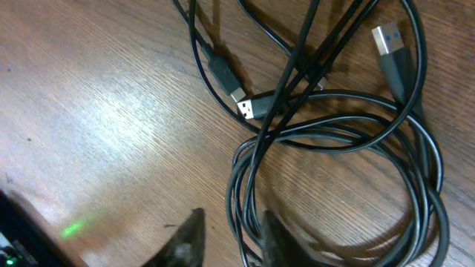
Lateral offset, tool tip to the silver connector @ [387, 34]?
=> right: 7.1 cm
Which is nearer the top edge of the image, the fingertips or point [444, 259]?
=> the fingertips
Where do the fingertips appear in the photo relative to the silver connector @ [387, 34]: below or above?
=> below
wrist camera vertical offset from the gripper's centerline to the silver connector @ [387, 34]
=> up: 6.7 cm
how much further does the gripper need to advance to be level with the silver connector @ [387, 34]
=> 5.0 cm
